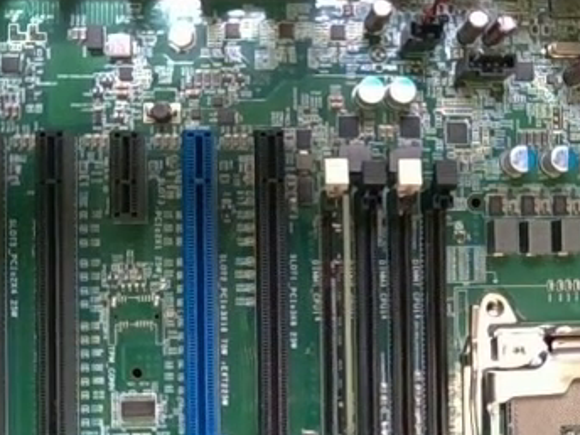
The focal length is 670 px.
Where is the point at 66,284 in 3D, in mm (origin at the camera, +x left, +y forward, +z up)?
(65, 196, -20)

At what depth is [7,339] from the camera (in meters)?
0.19

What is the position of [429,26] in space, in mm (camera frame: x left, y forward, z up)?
(-39, 188, 54)

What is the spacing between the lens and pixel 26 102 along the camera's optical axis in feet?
0.66

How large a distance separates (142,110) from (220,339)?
72 mm

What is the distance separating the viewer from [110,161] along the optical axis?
0.645 ft

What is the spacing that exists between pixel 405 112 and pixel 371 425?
96 mm

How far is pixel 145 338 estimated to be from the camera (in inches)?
7.73

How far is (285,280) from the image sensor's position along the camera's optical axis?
0.20 metres

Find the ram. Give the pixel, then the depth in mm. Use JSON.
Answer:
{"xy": [344, 339], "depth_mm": 198}

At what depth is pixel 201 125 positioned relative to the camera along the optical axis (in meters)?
0.20

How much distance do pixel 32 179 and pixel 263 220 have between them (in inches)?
2.71

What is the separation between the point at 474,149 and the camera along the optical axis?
205 millimetres

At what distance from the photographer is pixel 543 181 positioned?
20.5 cm

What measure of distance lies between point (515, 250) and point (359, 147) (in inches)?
2.22
